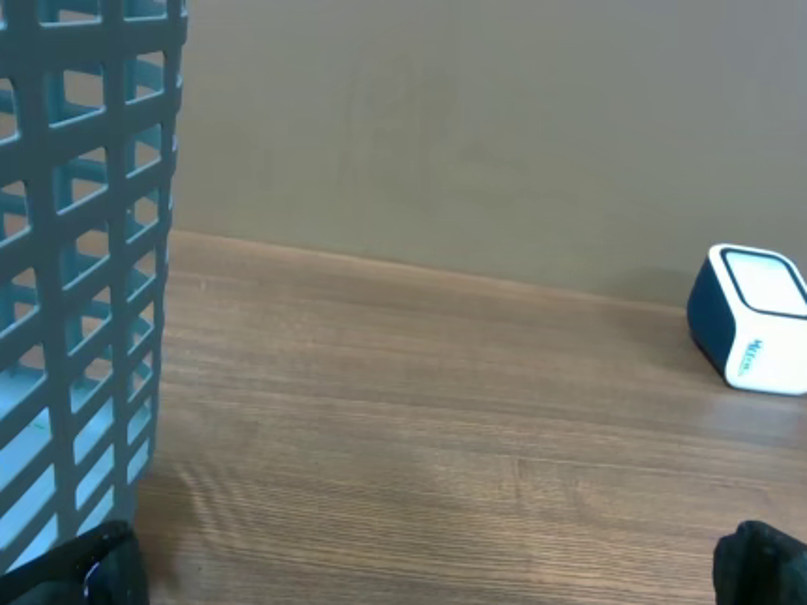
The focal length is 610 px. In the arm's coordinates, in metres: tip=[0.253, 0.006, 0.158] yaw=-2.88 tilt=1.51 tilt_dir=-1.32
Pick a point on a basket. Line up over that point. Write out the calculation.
Basket: at (2, 253)
Going straight down, the gripper lands: below the picture
Gap right in the picture ≈ -0.104 m
Gap up in the picture ≈ 0.066 m
Picture right, in the arm's axes = (cos(yaw), sin(yaw)) = (cos(-2.88), sin(-2.88)) = (-0.966, -0.259)
Picture up, in the arm's axes = (-sin(yaw), cos(yaw)) = (0.259, -0.966)
Move = gap right · picture right + gap up · picture up = -0.104 · (-0.966, -0.259) + 0.066 · (0.259, -0.966) = (0.118, -0.037) m
Goal = tip + move = (0.253, 0.006) + (0.118, -0.037) = (0.371, -0.031) m
Length of the move = √(0.118² + (-0.037)²) = 0.124 m
Lined up before moving (within 0.02 m)? 0.124 ≥ 0.02, so no
